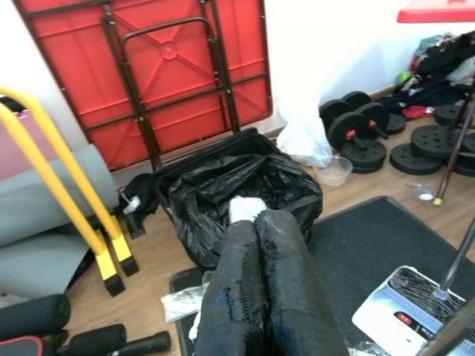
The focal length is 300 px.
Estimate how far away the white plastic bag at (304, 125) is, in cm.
137.6
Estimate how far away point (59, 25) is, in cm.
91.4
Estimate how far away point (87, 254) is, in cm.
108.6
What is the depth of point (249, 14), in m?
1.138
